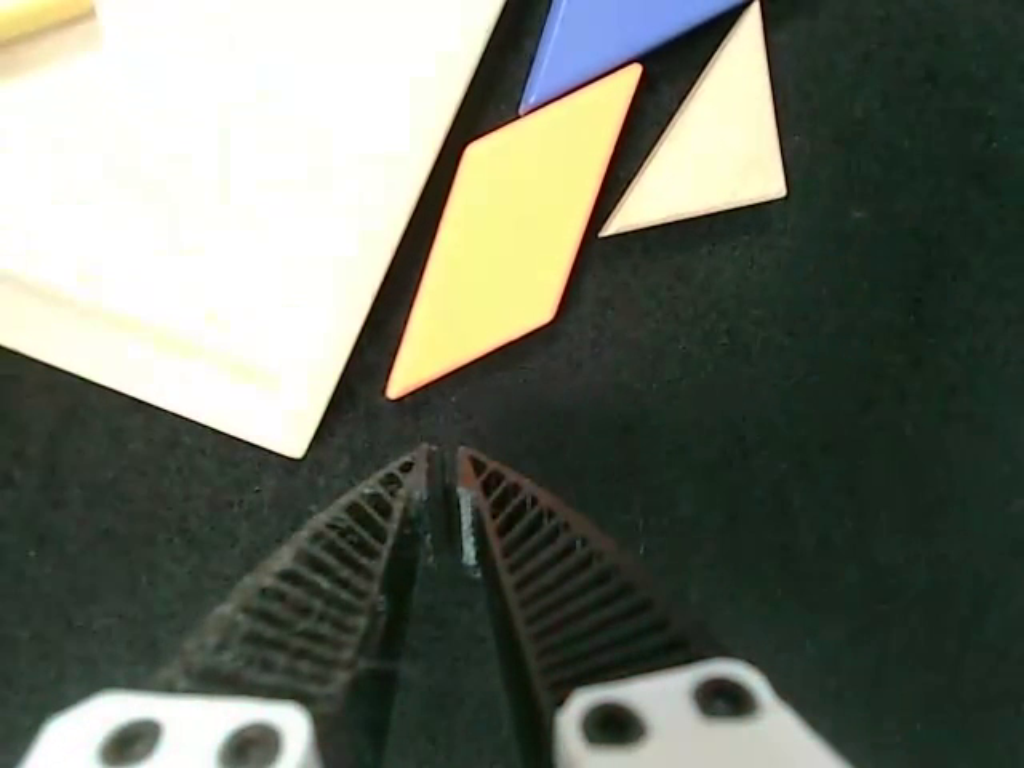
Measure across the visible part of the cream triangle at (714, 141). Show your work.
True size ≈ 2.6 cm
Opposite edges: (675, 116), (786, 187)
Apparent size = sqrt((786 - 675)^2 + (187 - 116)^2) = 132 px
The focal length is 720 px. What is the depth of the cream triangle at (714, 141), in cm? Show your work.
Depth = focal length * true size / apparent size = 720 * 2.6 / 132 = 14.2 cm
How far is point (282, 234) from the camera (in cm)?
13.5
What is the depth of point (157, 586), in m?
0.146
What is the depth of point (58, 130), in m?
0.128
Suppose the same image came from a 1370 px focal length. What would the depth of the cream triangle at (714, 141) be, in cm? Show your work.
Depth = focal length * true size / apparent size = 1370 * 2.6 / 132 = 27.0 cm
